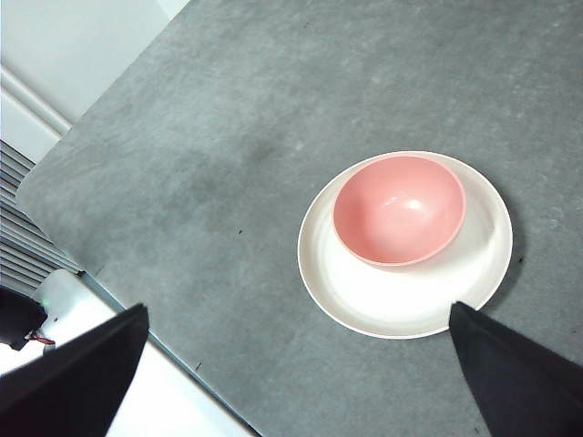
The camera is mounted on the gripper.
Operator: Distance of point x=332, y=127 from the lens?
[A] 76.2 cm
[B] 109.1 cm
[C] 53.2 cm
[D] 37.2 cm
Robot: [C]
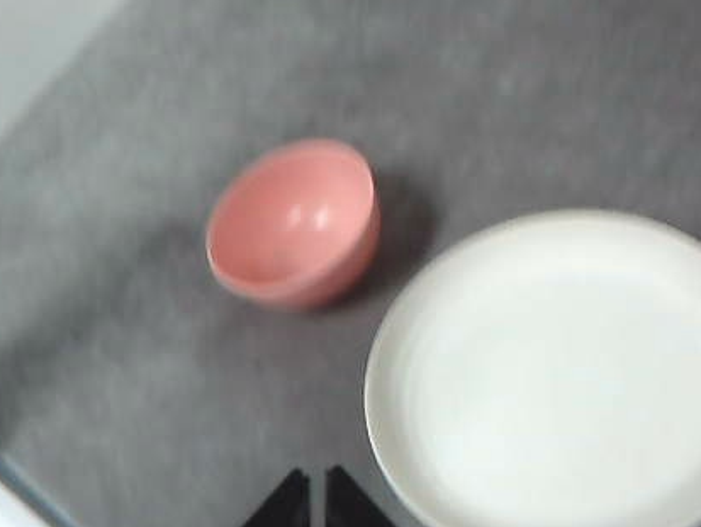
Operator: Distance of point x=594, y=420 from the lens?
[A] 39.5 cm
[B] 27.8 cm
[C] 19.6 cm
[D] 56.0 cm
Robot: [A]
